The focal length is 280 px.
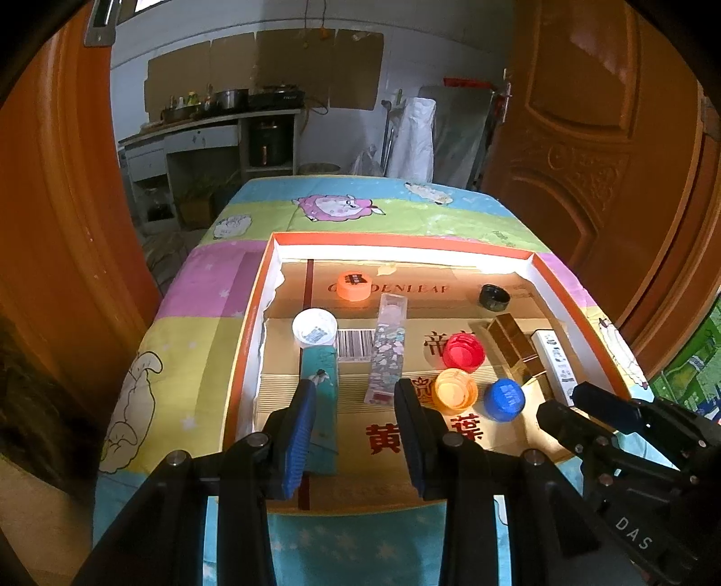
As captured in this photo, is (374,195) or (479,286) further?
(374,195)

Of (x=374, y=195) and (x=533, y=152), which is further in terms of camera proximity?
(x=533, y=152)

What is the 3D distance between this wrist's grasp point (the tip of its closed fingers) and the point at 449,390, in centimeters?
7.5

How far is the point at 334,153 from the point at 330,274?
1.909 metres

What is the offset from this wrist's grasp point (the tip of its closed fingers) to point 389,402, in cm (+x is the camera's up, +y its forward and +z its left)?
(-1.9, 3.4, -2.0)

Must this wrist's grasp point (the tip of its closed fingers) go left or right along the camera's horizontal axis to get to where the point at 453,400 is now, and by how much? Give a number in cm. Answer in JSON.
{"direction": "right", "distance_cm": 6.3}

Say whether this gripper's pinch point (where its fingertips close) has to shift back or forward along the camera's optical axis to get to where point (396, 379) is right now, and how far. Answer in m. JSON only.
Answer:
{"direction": "forward", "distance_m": 0.029}

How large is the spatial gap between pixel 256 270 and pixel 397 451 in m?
0.206

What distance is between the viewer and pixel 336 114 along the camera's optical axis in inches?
62.40

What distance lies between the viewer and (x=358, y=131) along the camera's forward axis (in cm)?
170.3

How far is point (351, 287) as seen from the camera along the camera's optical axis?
226 millimetres

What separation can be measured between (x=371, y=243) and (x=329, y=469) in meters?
0.205

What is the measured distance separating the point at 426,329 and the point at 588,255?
631mm

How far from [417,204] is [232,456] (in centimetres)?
43.7

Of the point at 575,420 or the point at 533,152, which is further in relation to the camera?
the point at 533,152

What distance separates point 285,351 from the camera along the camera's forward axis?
189 mm

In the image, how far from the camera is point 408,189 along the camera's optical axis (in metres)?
0.476

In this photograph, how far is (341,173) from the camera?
1.751 m

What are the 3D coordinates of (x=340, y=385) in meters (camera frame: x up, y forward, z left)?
(-0.045, 0.174, 0.011)

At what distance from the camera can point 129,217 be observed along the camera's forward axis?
0.539ft

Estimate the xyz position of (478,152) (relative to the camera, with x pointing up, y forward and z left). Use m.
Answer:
(0.746, 1.019, -0.556)

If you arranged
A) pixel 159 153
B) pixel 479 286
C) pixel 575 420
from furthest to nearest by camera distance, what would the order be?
pixel 159 153 → pixel 479 286 → pixel 575 420

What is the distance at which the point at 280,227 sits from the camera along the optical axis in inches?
12.88

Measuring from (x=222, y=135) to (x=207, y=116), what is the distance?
180 mm

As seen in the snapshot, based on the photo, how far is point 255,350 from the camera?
0.180 meters

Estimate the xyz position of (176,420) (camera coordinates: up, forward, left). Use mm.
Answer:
(-68, 141, 116)

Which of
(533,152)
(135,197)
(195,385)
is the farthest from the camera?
(135,197)
